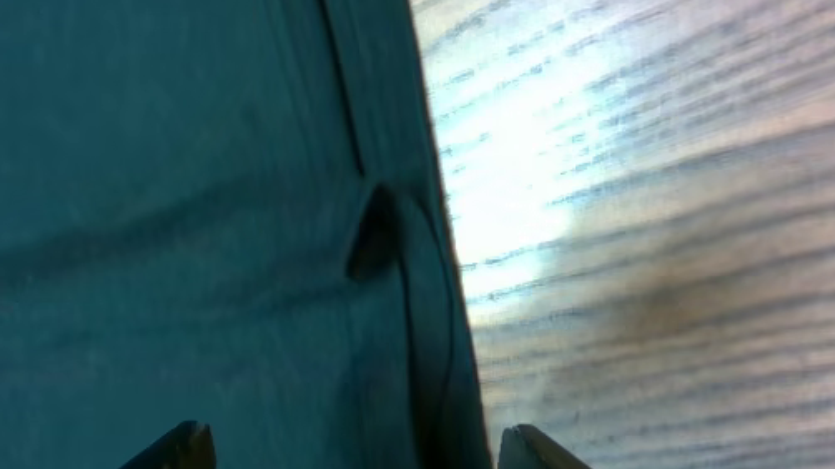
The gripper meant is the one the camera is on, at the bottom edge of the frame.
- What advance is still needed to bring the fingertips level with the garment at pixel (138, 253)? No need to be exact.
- The garment at pixel (138, 253) is 4 in ahead.
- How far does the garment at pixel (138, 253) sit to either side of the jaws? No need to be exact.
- Estimate: 3 in left.
